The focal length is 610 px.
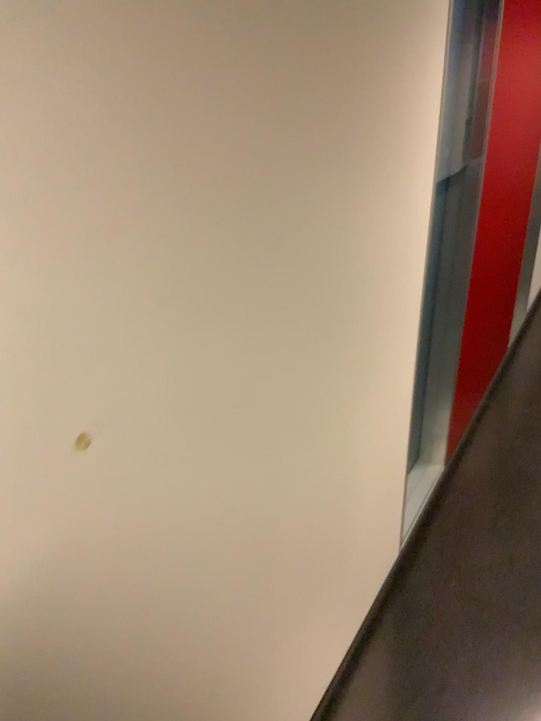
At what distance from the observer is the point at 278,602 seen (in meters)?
1.02

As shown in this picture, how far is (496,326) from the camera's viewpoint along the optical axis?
243 cm

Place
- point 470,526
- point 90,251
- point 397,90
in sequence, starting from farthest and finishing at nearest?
1. point 470,526
2. point 397,90
3. point 90,251

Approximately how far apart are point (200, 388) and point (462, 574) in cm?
141

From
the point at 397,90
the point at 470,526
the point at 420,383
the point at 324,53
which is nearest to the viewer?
the point at 324,53

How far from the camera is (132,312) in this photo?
0.56 metres

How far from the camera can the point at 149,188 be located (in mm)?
541

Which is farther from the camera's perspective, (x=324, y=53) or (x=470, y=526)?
(x=470, y=526)

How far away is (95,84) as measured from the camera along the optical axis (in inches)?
18.3

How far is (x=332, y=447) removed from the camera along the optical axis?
3.55 ft

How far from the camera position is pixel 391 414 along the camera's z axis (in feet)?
4.58

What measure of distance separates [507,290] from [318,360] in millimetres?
1616

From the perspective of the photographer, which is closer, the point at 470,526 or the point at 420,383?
the point at 420,383

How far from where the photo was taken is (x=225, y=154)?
2.05 ft

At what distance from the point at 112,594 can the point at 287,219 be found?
1.57ft

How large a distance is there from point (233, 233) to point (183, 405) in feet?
0.65

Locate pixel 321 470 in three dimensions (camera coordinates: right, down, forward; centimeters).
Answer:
(9, 21, 106)

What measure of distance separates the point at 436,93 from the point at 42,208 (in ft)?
3.18

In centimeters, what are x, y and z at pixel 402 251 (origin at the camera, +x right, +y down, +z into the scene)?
(27, -20, 121)

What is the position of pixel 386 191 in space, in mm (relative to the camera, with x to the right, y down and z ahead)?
(204, -282, 1060)

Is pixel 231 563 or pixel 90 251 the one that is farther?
pixel 231 563

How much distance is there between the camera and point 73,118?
0.45 m

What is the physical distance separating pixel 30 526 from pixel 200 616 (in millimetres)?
358
